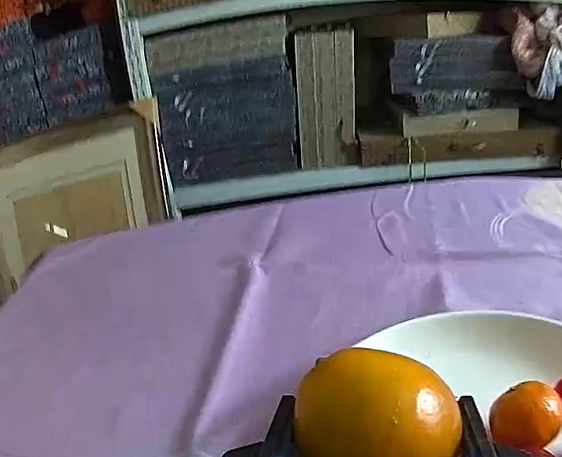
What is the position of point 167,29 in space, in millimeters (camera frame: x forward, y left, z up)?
(1217, 330, 546)

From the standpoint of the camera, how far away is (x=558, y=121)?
4.038ft

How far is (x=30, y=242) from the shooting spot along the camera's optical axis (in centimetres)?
133.1

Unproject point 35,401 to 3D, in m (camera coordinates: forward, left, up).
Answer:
(0.391, 0.240, -0.151)

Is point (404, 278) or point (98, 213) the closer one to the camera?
point (404, 278)

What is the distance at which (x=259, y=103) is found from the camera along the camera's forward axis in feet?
4.320

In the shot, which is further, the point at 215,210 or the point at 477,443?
the point at 215,210

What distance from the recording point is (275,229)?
60.2cm

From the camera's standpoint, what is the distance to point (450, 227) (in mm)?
539

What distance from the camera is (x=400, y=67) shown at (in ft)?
4.053

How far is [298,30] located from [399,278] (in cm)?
104.4

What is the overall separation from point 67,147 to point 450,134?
1.086 m

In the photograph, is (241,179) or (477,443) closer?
(477,443)

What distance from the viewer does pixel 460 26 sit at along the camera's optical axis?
123.2cm

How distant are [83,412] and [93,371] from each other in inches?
2.06

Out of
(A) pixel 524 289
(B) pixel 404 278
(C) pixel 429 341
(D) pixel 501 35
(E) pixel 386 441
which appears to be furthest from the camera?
(D) pixel 501 35

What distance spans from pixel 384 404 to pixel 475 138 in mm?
1331

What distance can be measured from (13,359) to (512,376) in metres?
0.491

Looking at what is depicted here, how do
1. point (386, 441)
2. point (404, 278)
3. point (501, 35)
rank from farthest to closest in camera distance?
point (501, 35) > point (404, 278) > point (386, 441)

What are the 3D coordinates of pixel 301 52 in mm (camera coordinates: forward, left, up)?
(1262, -40, 485)

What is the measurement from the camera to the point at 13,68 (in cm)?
130.7

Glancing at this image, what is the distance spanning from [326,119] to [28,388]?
3.644 feet

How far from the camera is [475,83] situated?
4.038 ft
